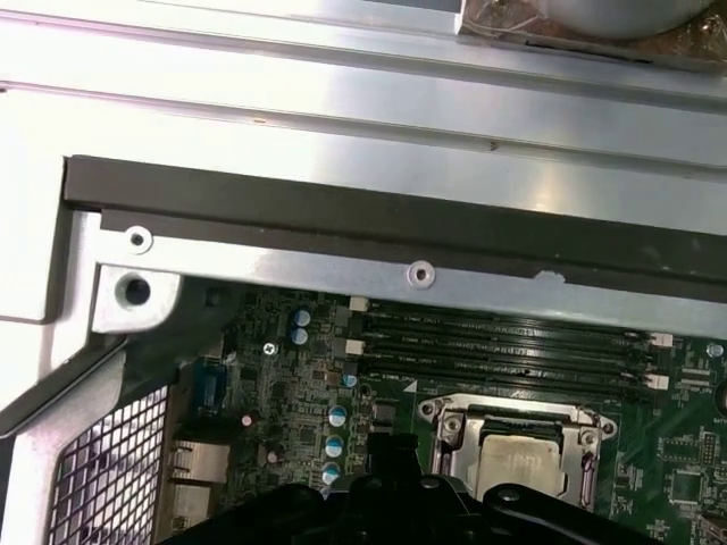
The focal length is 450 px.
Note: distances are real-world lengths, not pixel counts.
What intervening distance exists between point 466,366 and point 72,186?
0.19 m

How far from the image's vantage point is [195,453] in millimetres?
195

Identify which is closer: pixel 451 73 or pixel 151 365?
pixel 151 365

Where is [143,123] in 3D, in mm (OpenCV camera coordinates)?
(-121, -86, 250)

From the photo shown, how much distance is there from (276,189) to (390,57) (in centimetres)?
21.1

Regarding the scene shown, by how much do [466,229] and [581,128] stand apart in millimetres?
223

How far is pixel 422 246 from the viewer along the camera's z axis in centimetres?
7.9

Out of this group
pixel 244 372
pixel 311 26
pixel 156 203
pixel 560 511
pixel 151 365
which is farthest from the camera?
pixel 311 26

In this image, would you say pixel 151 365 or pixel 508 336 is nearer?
pixel 151 365

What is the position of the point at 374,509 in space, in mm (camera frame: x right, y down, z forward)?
(3, 52, 100)

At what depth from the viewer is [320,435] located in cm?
22.6

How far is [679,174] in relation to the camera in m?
0.26

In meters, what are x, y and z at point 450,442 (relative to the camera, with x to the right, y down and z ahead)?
(0.045, 0.082, 0.224)

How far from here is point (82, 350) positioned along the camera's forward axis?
81 mm

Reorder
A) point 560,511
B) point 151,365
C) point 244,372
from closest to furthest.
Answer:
point 560,511, point 151,365, point 244,372

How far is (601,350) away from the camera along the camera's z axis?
0.748ft

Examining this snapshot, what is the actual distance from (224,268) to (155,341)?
0.04 metres

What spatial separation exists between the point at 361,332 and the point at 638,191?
0.18m

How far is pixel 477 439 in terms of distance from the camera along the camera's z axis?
0.723ft

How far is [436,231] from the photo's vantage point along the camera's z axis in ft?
0.26

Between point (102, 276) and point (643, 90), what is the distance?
296 mm

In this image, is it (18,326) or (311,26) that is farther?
(311,26)

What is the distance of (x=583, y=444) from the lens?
8.73 inches
